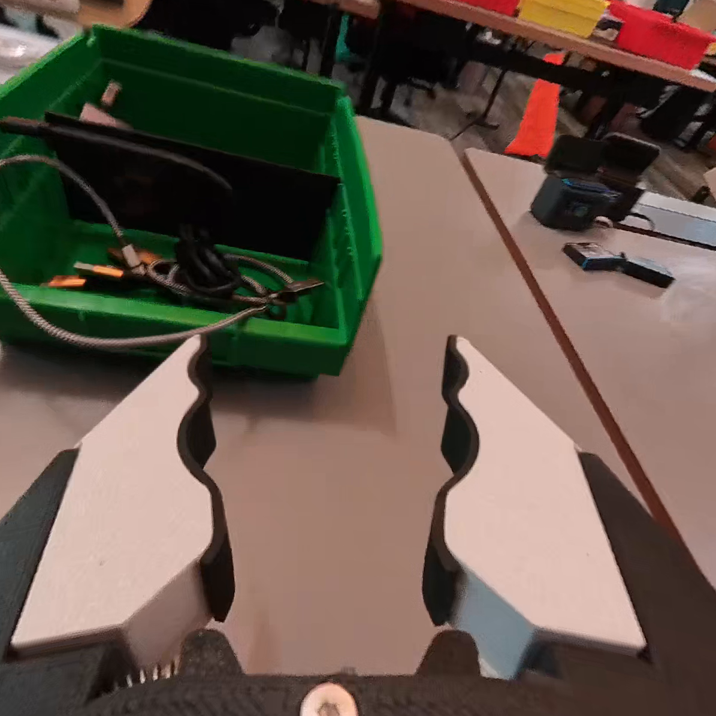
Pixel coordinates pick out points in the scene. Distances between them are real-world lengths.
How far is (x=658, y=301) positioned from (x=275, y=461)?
1.587 feet

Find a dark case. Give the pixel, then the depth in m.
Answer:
[588,190], 0.602 m

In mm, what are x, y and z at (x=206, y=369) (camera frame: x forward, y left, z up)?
(121, 39, -3)

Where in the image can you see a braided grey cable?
(3,277)

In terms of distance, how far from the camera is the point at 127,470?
0.081m

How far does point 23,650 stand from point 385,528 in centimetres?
21.2

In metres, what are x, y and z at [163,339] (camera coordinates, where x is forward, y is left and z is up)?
(0.242, 0.101, 0.008)

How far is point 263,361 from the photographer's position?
0.901 ft

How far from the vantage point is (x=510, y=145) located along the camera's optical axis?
323.8 centimetres

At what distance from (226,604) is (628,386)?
0.418 meters

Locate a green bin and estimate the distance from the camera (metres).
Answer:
[283,346], 0.267 metres

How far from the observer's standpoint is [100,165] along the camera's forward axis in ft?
1.061

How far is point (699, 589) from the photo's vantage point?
68mm

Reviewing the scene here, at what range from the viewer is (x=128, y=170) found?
1.075ft

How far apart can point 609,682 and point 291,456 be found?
223mm

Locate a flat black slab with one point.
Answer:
(189, 190)

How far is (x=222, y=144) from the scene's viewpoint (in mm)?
458

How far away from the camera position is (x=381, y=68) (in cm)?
204.6
